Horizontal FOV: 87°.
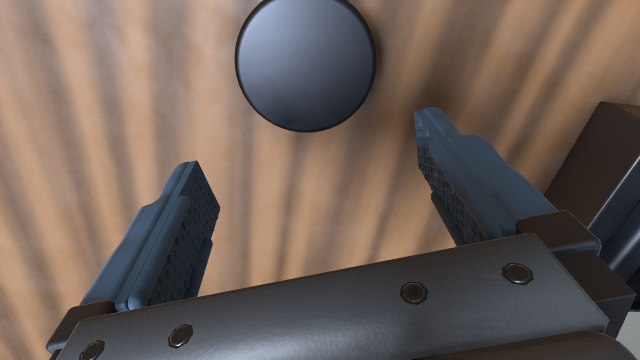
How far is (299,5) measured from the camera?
0.633ft

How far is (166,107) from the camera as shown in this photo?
0.257 metres

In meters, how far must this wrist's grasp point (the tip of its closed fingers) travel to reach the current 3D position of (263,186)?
0.155

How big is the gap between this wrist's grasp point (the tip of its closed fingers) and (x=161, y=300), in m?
0.080

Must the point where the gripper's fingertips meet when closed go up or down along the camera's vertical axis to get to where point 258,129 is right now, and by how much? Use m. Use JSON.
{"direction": "up", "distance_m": 0.032}

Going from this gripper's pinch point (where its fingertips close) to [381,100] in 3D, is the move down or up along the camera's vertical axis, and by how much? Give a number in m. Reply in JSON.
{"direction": "up", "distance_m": 0.054}

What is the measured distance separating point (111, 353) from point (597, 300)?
0.294 feet

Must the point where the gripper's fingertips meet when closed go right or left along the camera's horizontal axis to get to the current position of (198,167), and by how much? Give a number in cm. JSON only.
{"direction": "left", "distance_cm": 4.8}

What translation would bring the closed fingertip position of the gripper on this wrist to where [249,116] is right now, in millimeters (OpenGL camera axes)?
(-51, 42, -111)

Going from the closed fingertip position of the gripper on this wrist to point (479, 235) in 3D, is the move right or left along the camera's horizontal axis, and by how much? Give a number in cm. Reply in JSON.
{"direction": "right", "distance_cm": 4.9}

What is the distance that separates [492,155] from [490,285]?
5.8 centimetres

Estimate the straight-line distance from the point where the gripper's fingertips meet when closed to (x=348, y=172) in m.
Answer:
0.147

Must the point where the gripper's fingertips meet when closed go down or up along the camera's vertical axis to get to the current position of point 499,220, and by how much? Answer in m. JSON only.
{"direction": "down", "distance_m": 0.018}

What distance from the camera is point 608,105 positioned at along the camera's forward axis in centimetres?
26.4

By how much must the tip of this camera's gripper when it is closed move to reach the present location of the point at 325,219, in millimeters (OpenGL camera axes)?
(10, -46, -172)

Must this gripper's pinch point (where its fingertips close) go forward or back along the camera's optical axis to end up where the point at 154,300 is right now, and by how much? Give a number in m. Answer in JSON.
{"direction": "back", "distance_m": 0.055}

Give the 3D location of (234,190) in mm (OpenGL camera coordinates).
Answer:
(-76, -9, -302)

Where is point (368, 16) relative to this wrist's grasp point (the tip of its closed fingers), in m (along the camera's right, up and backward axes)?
(0.037, 0.103, -0.077)

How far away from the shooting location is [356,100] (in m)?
0.225

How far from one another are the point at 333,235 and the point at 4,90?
0.930 ft
